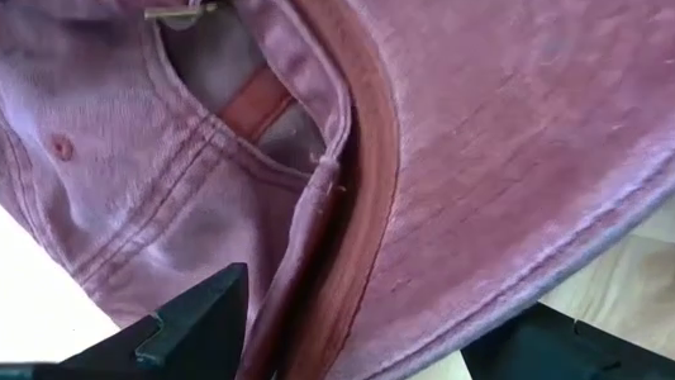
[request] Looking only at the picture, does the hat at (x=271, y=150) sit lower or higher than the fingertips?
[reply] In the picture, the hat at (x=271, y=150) appears higher than the fingertips.
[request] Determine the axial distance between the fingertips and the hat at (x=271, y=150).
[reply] I'd say 1.6 inches.
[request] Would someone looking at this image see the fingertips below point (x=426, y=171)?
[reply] Yes.
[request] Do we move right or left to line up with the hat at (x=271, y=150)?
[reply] I'm going with left.
